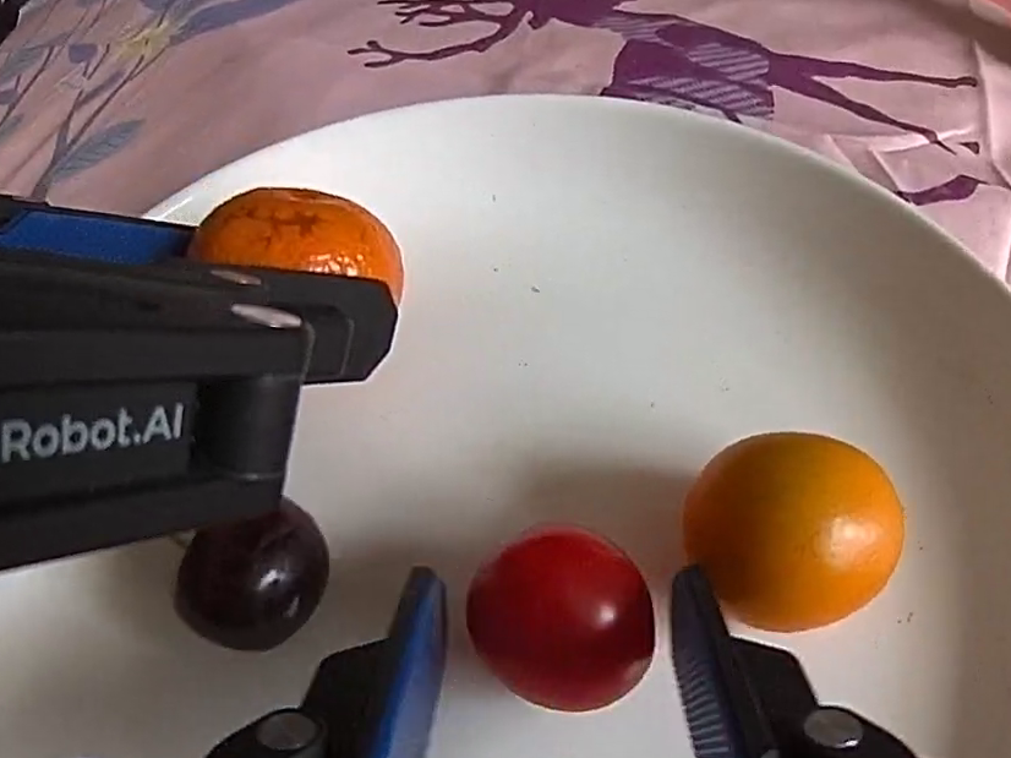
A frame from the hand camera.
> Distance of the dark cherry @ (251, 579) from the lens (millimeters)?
Its depth is about 119 millimeters.
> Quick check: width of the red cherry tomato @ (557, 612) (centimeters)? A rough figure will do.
roughly 3 centimeters
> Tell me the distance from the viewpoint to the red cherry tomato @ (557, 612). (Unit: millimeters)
Maybe 111 millimeters.
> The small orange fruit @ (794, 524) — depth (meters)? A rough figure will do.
Around 0.12 meters.
